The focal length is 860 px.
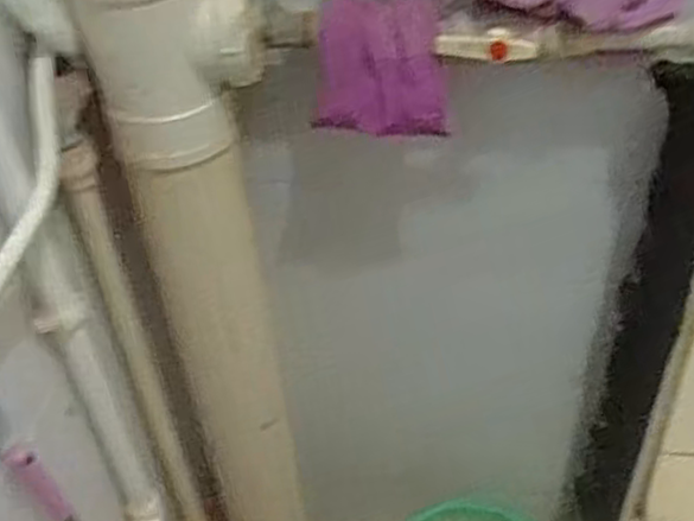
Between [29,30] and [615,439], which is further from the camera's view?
[615,439]

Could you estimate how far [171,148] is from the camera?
760mm

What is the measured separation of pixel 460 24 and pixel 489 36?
0.03 m

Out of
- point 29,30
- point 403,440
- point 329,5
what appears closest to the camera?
point 29,30

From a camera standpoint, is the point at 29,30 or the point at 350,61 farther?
the point at 350,61

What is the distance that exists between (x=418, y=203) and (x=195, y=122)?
35.1 cm

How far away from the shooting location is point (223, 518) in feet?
4.01

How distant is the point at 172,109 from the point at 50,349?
0.759ft

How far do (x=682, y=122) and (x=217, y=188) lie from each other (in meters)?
0.45

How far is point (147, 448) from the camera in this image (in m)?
0.99

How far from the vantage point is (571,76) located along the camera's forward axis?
0.84 meters

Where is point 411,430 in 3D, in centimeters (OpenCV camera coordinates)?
(9.8, 26.0, 131.2)

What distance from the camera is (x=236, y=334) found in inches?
35.41

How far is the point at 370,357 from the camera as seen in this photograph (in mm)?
1219

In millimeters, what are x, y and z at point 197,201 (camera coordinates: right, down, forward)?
(-138, -55, 800)

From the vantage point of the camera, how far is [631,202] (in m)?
0.92

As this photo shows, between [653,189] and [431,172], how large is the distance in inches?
9.53

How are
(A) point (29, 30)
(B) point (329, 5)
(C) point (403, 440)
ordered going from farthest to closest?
1. (C) point (403, 440)
2. (B) point (329, 5)
3. (A) point (29, 30)

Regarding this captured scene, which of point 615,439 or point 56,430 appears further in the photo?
point 615,439

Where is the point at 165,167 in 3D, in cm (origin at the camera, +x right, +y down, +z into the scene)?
(-16.2, -8.2, 77.1)

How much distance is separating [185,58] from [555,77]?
1.197ft

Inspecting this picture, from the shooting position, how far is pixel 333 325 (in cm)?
118.2

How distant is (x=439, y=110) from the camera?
2.596ft
